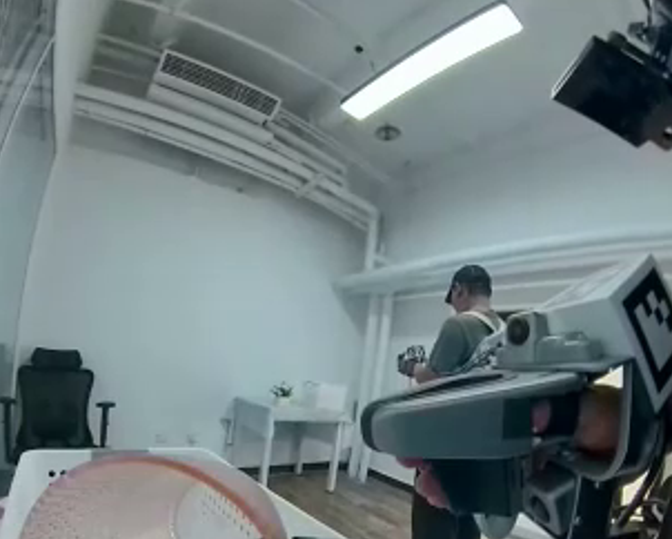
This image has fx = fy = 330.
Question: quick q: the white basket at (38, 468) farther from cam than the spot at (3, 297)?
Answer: No.

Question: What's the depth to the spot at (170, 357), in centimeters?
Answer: The spot at (170, 357) sits about 240.5 centimeters away.

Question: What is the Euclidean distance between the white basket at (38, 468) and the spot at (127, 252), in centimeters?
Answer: My estimate is 247.1 centimeters.

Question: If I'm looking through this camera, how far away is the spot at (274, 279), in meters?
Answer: Looks like 3.193 meters.

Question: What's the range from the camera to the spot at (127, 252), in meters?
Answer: I'd estimate 2.369 meters.

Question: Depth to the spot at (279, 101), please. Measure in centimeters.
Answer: 250.5 centimeters, roughly.

